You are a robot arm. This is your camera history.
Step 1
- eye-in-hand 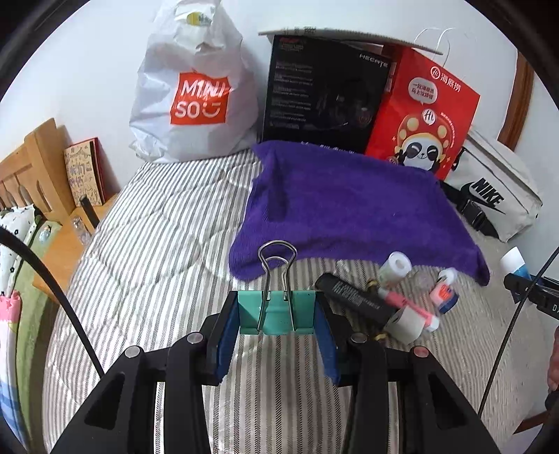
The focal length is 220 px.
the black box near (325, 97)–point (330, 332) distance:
37.3 cm.
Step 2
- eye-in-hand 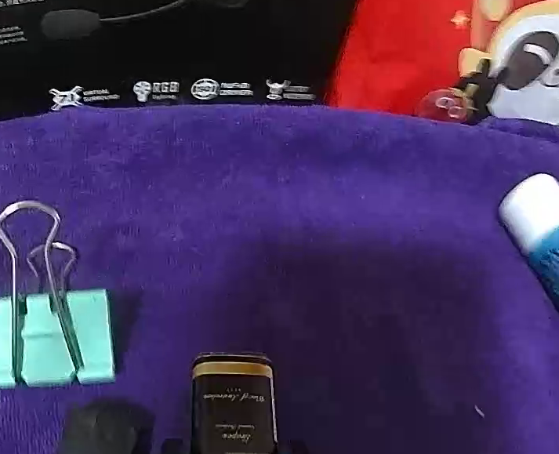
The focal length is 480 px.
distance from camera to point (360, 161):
20.1 cm.
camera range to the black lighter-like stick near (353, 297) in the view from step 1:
18.0 cm.
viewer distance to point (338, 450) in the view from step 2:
13.4 cm.
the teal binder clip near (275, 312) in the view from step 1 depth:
10.9 cm.
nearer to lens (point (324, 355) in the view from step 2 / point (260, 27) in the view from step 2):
Point (324, 355) in the view from step 2.
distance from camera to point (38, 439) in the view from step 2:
11.5 cm.
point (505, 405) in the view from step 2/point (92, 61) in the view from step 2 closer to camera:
Point (505, 405) in the view from step 2.
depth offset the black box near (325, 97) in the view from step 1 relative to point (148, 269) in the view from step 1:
10.6 cm.
